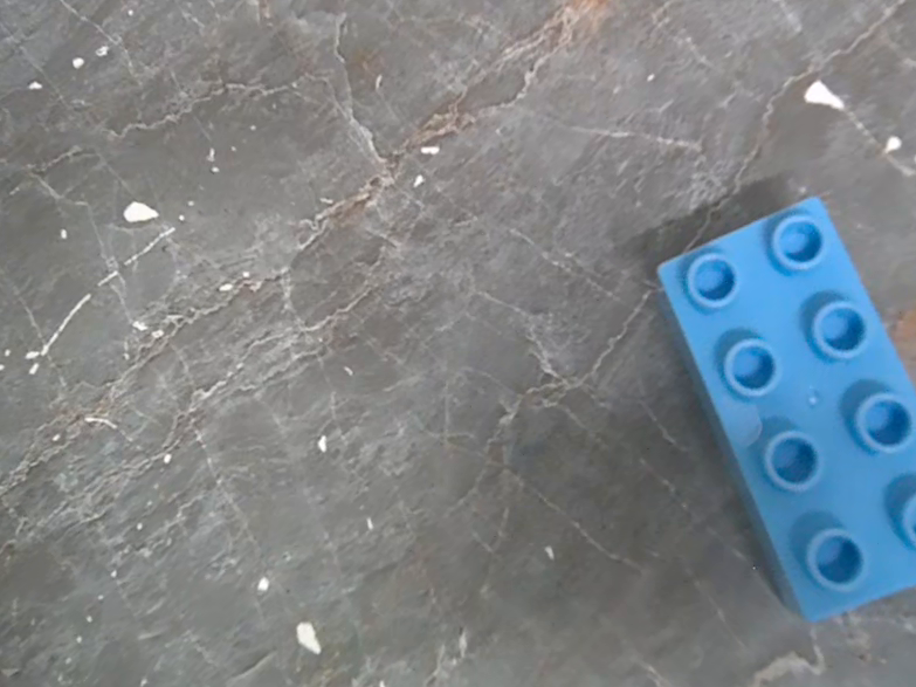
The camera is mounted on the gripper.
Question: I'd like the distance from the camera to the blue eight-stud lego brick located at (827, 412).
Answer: 0.136 m

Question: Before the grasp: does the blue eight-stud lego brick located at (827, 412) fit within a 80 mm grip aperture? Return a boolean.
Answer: true

